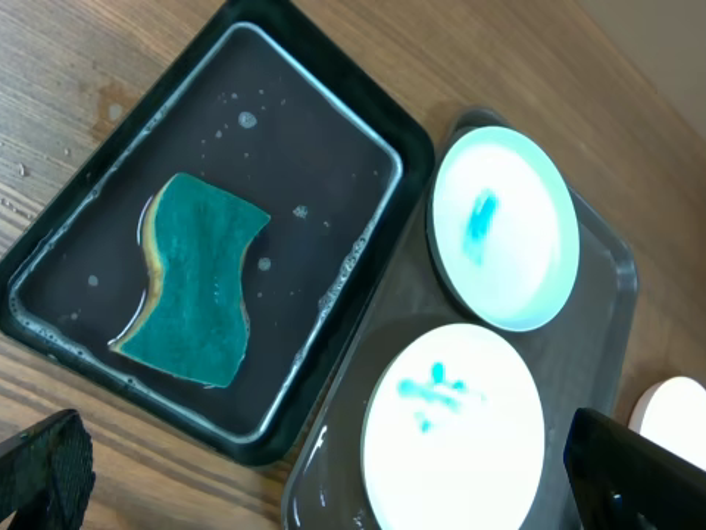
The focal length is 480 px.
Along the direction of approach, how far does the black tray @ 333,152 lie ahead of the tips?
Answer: 29.1 cm
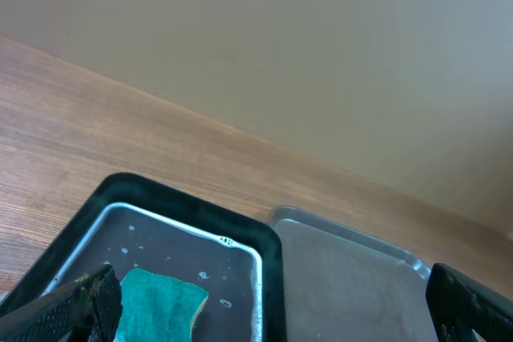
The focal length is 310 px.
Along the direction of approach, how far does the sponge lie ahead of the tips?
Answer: 8.9 cm
